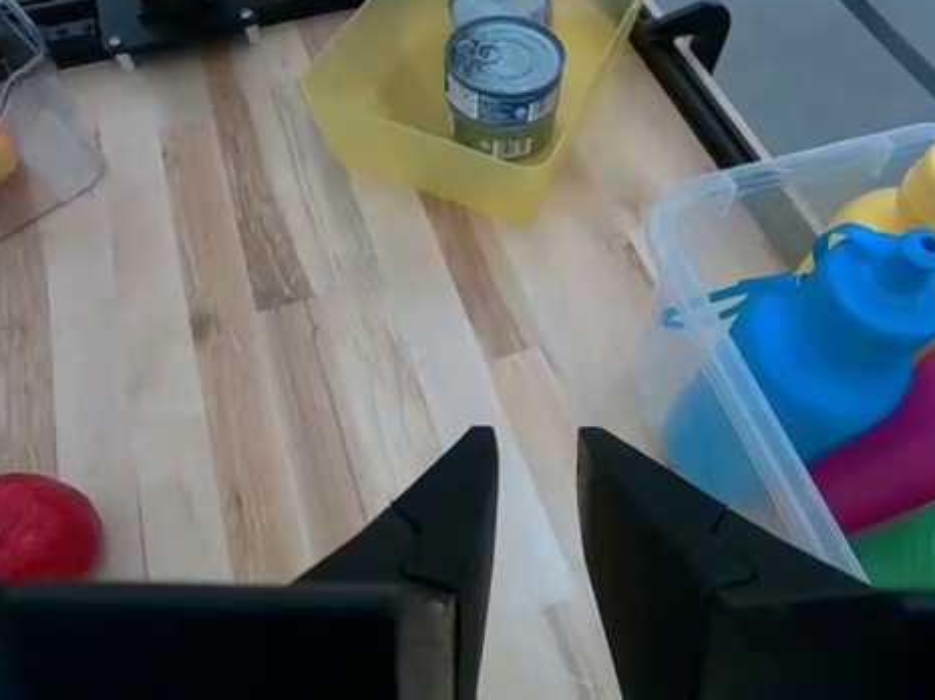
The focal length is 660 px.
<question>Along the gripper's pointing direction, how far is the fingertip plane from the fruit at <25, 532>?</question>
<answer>16.7 cm</answer>
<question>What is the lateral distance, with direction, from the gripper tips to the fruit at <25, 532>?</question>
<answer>Left: 23.1 cm</answer>
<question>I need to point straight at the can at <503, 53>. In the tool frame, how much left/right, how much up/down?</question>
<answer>Right: 0.8 cm and up: 8.5 cm</answer>
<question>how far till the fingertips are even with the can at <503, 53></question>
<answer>41.6 cm</answer>
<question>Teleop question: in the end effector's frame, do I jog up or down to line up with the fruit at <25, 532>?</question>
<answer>Down</answer>
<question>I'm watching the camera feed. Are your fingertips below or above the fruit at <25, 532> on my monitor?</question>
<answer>Above</answer>
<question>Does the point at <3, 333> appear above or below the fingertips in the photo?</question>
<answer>Above</answer>
